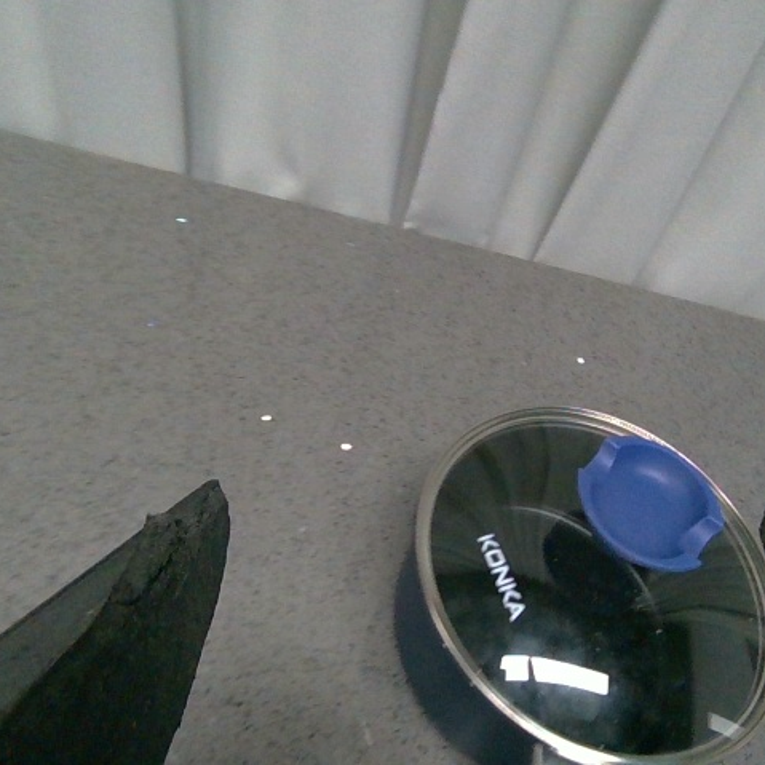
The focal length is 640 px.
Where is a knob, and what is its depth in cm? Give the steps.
Pixel: (647, 502)
Edges: (582, 466), (709, 540)
Apparent span = √((709 - 582)² + (540 - 466)²) = 147 px
Physical span ≈ 5.6 cm
Distance = focal length · physical span / apparent span = 640 · 5.6 / 147 = 24.4 cm
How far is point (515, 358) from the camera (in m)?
0.496
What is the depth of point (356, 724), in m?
0.292
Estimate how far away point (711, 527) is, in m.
0.249
